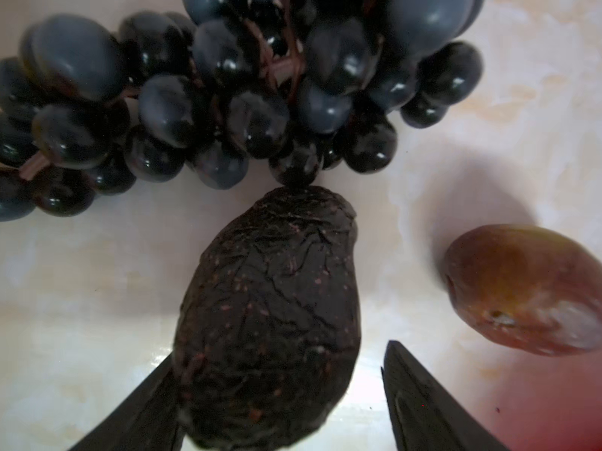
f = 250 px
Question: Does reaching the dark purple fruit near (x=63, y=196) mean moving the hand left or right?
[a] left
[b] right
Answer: [a]

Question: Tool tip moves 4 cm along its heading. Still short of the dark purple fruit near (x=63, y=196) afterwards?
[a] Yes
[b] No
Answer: [b]

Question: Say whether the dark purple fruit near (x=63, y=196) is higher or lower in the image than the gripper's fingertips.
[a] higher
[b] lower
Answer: [a]

